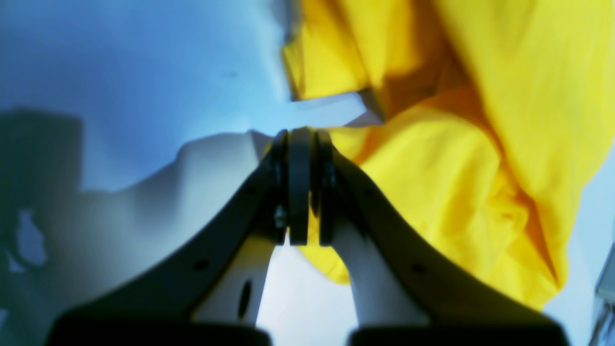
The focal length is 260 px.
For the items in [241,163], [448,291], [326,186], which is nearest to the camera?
[448,291]

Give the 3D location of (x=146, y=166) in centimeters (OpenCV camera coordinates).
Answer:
(-7.1, -0.3, 11.6)

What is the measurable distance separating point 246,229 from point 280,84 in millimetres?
94

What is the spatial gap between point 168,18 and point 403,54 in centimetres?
12.6

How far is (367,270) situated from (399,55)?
13.6cm

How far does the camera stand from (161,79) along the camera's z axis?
114 mm

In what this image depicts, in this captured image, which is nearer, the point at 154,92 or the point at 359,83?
the point at 154,92

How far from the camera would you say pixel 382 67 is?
157 mm

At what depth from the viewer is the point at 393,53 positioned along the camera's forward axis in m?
0.157

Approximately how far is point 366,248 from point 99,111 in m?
0.115

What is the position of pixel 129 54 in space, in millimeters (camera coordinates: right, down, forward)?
(-73, -49, 107)

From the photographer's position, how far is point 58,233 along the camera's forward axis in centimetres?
10.5

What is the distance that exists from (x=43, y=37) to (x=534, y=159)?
25.8 centimetres

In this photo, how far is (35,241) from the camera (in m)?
0.101

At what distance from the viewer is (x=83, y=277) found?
0.363 ft

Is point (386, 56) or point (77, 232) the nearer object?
point (77, 232)

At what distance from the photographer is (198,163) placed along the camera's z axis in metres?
0.125

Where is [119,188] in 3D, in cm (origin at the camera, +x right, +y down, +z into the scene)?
(-8.1, 0.7, 11.2)

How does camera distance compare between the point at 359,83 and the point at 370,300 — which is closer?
the point at 370,300

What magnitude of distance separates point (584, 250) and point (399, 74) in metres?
0.474

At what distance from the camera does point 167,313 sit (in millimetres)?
45

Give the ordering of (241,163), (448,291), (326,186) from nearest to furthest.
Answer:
(448,291)
(326,186)
(241,163)

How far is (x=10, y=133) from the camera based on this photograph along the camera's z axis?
0.094 metres
